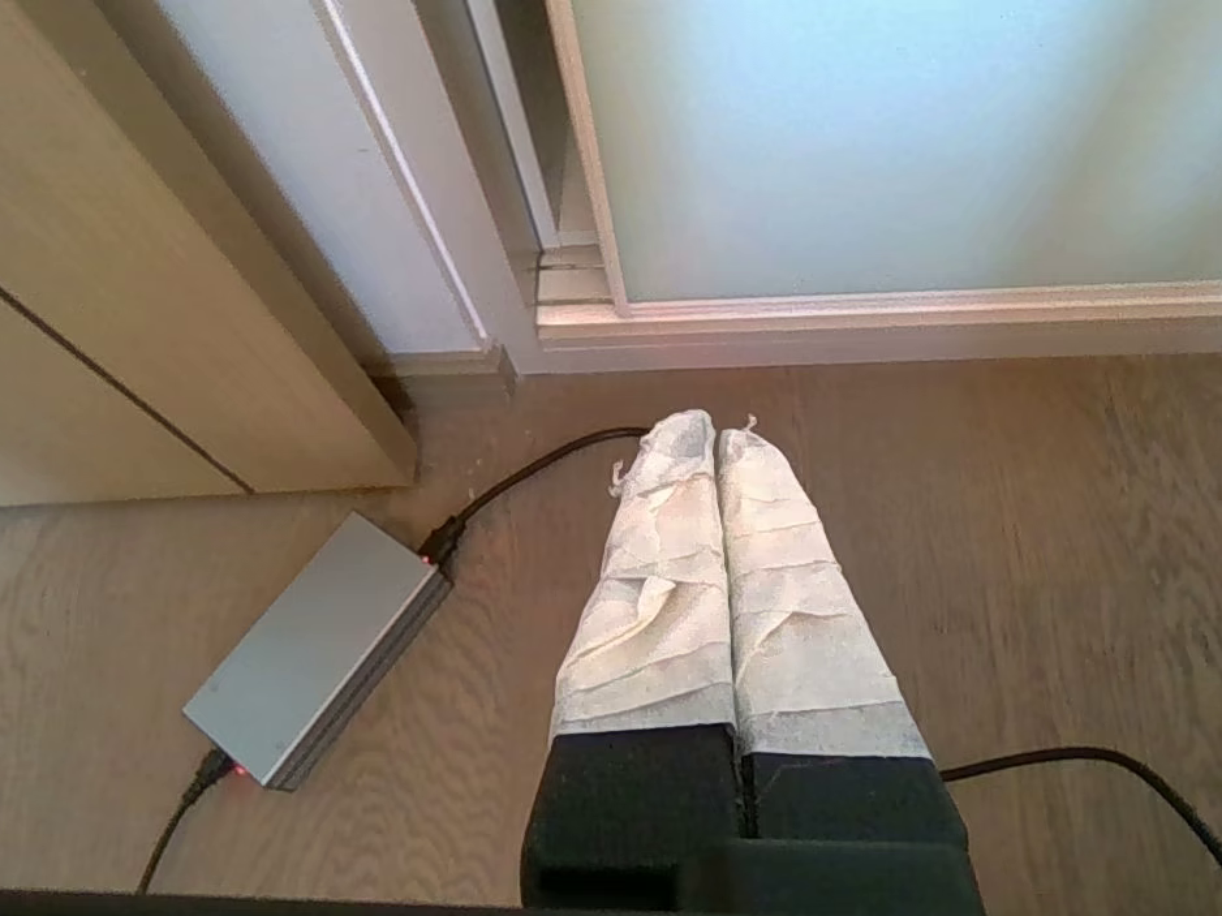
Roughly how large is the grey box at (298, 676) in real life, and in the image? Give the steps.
Real span ≈ 20.4 cm
Endpoints: (232, 756), (406, 549)
Span in the image = √((406 − 232)² + (756 − 549)²) = 270 px
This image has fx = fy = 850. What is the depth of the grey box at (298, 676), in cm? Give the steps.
Distance = focal length × real span / span in the image = 850 × 20.4 / 270 = 64.2 cm
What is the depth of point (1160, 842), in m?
0.617
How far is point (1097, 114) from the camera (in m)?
0.567
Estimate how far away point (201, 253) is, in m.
0.476
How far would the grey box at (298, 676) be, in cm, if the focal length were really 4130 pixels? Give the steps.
Distance = focal length × real span / span in the image = 4130 × 20.4 / 270 = 312.0 cm
